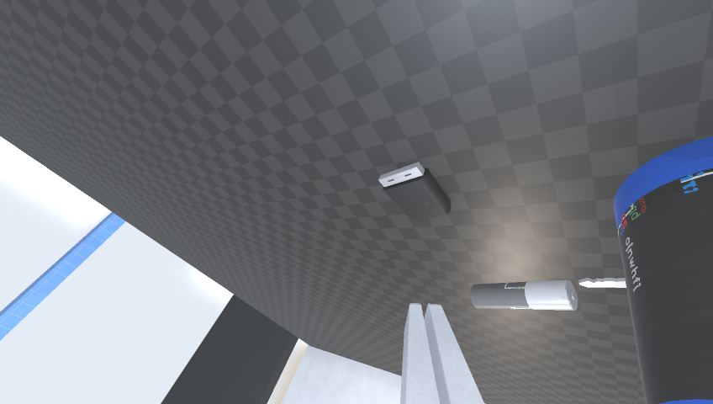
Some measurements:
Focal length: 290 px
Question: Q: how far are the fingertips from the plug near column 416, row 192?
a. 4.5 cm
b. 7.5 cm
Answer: b

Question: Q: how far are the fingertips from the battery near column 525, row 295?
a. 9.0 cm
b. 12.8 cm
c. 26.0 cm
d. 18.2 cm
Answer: b

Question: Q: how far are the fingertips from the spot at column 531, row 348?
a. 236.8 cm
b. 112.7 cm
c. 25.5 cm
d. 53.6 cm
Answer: c

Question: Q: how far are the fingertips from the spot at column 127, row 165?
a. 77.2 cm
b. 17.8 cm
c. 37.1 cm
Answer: c

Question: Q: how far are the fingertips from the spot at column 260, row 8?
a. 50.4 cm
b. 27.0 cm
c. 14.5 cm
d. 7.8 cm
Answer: c

